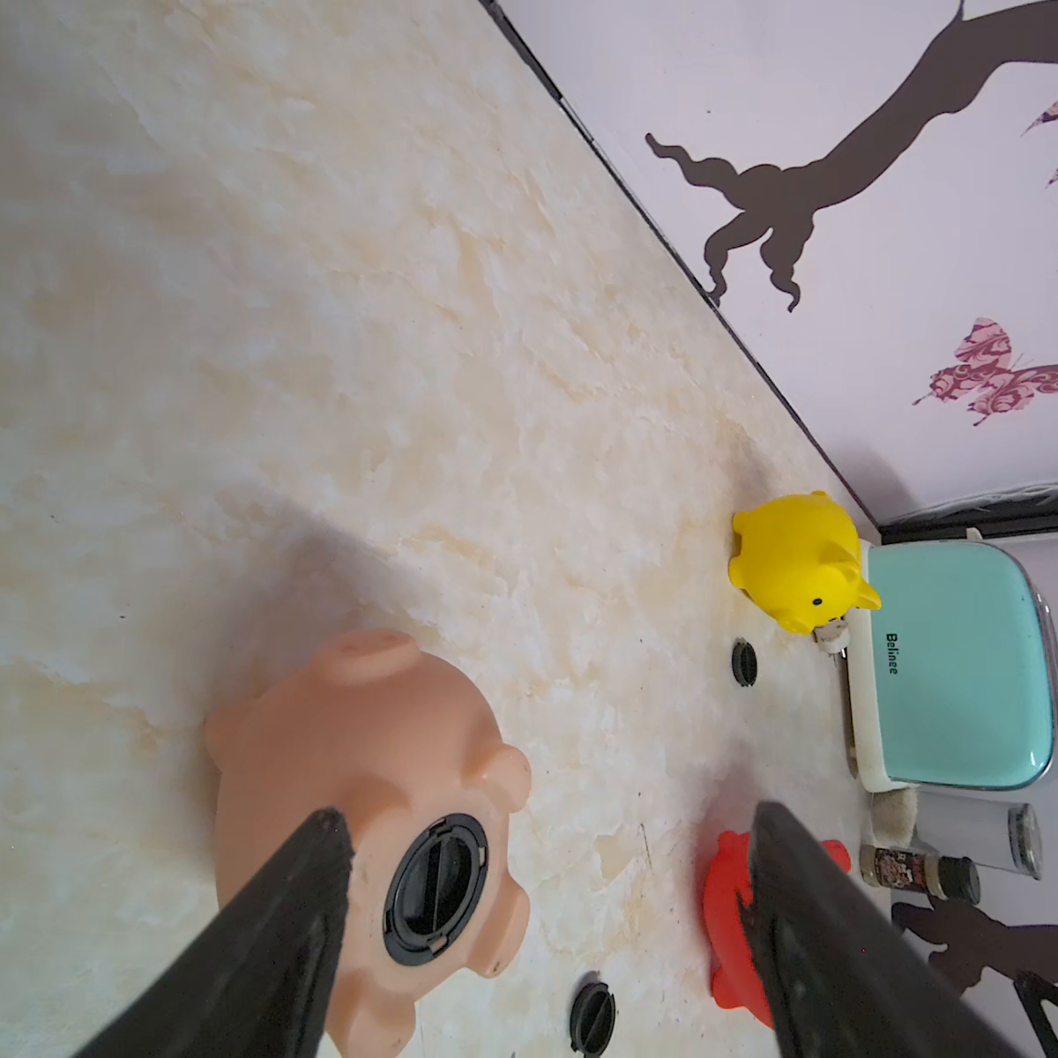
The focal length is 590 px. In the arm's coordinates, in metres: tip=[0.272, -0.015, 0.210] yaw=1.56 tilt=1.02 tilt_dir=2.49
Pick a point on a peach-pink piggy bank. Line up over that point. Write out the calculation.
Peach-pink piggy bank: pixel (368, 759)
Spot straight below the gripper: (250, 768)
Offset right in the picture ≈ 0.024 m
Offset up in the picture ≈ 0.003 m
Picture right, in the arm's axes = (cos(yaw), sin(yaw)) = (cos(1.56), sin(1.56)) = (0.011, 1.000)
Picture up, in the arm's axes = (-sin(yaw), cos(yaw)) = (-1.000, 0.011)
Move = offset right · picture right + offset up · picture up = 0.024 · (0.011, 1.000) + 0.003 · (-1.000, 0.011) = (-0.003, 0.024) m
Target = tip + move = (0.272, -0.015) + (-0.003, 0.024) = (0.269, 0.009) m
Length of the move = √((-0.003)² + 0.024²) = 0.024 m
Already lined up (within 0.02 m)? 0.024 ≥ 0.02, so no
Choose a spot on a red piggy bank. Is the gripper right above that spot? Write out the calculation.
Red piggy bank: pixel (724, 915)
Spot straight below the gripper: (250, 768)
Offset right in the picture ≈ 0.357 m
Offset up in the picture ≈ -0.123 m
Picture right, in the arm's axes = (cos(yaw), sin(yaw)) = (cos(1.56), sin(1.56)) = (0.011, 1.000)
Picture up, in the arm's axes = (-sin(yaw), cos(yaw)) = (-1.000, 0.011)
Move = offset right · picture right + offset up · picture up = 0.357 · (0.011, 1.000) + (-0.123) · (-1.000, 0.011) = (0.127, 0.356) m
Target = tip + move = (0.272, -0.015) + (0.127, 0.356) = (0.399, 0.341) m
Length of the move = √(0.127² + 0.356²) = 0.378 m
Lined up (within 0.02 m)? 0.378 ≥ 0.02, so no
